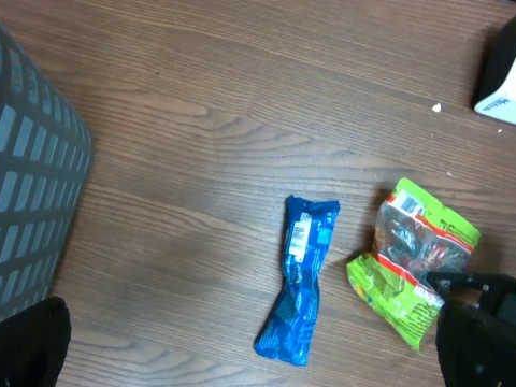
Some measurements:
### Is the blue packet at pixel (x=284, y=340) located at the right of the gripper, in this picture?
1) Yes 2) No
1

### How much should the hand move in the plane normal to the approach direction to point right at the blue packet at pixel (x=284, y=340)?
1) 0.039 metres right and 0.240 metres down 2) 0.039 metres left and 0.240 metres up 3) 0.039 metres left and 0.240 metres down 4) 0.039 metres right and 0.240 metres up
1

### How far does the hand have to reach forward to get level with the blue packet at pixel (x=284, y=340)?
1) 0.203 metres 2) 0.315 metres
1

